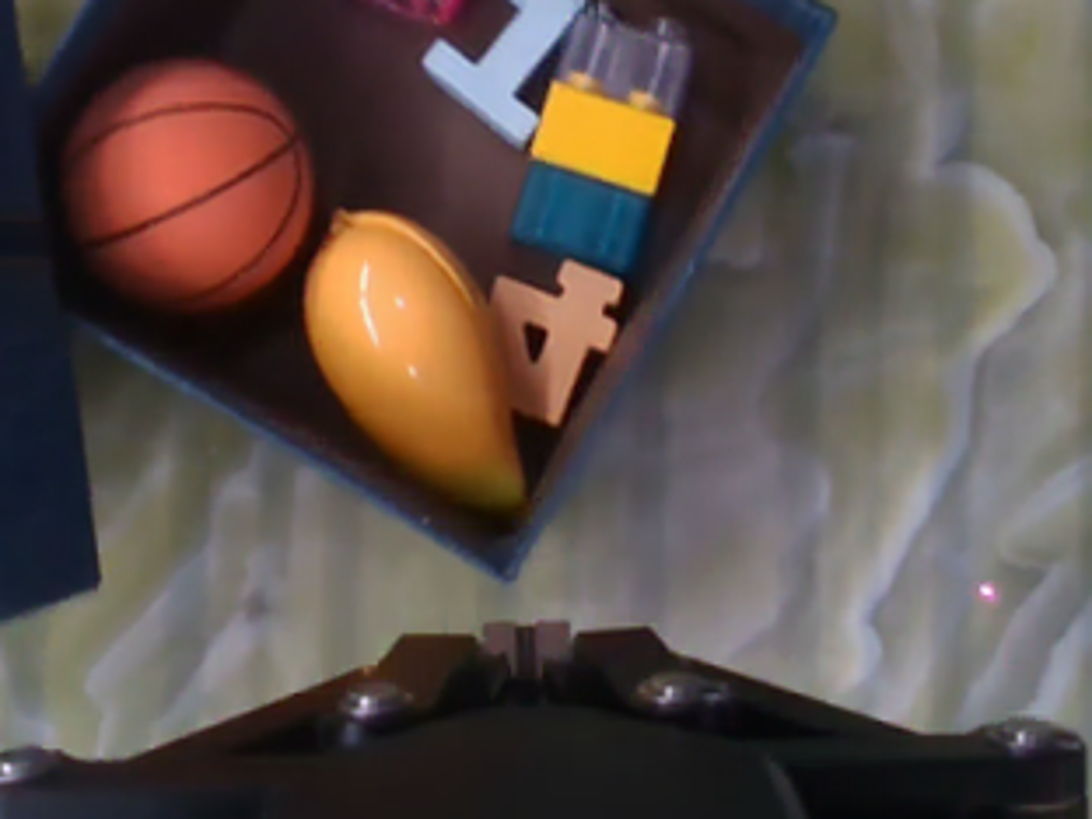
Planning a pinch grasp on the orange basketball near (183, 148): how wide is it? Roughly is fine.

The width across the orange basketball near (183, 148) works out to 2 inches.

